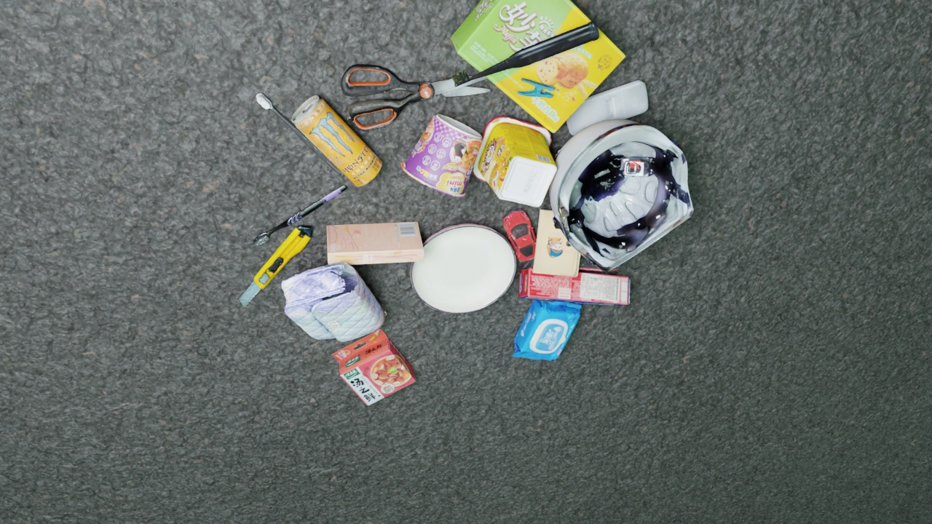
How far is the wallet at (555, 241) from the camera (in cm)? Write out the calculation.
Edge pixels: (551, 210), (551, 275)
Actual span ≈ 11.5 cm
Span in the image = 275 − 210 = 65 px
Focal length ≈ 670 px
Distance = focal length × actual span / span in the image = 670 × 11.5 / 65 = 118.5 cm
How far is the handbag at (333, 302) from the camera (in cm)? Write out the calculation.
Edge pixels: (284, 311), (384, 311)
Actual span ≈ 17.1 cm
Span in the image = 384 − 284 = 100 px
Distance = focal length × actual span / span in the image = 670 × 17.1 / 100 = 114.6 cm
